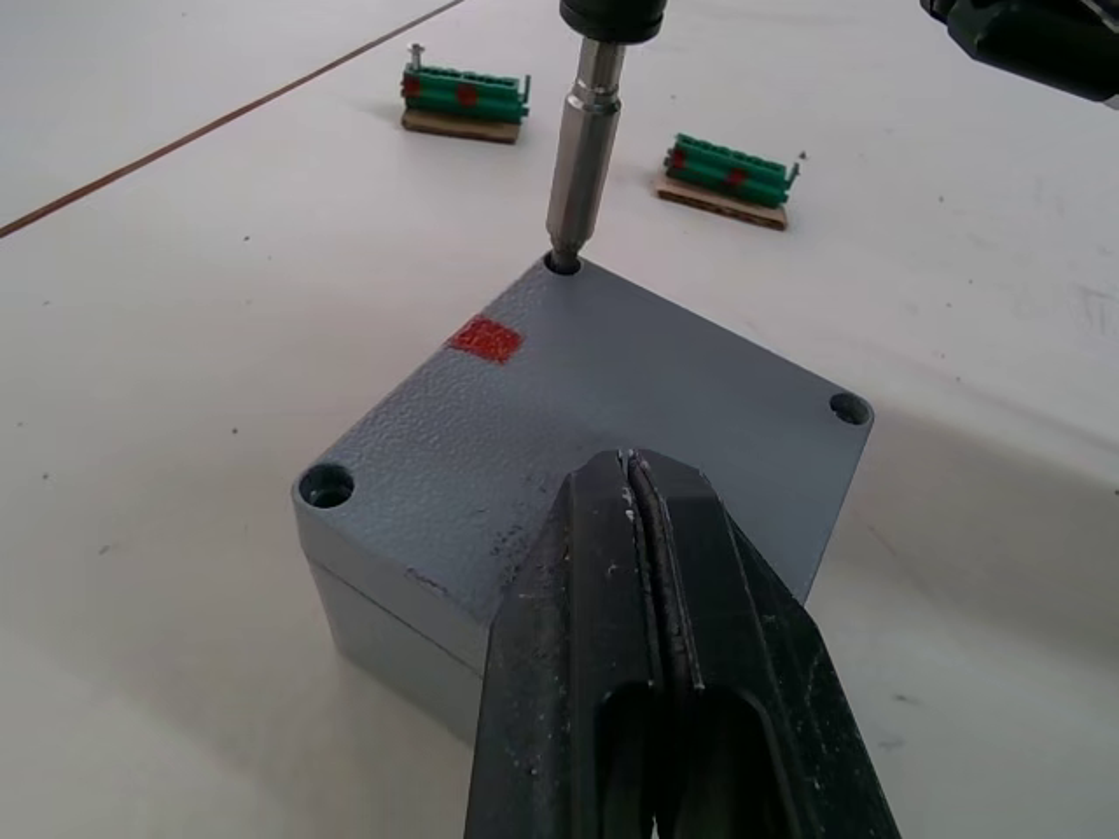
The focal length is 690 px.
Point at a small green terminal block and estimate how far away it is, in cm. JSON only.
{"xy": [731, 173], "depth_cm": 26.2}
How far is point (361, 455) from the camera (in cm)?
10.8
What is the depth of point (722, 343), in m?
0.133
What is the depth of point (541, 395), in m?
0.121
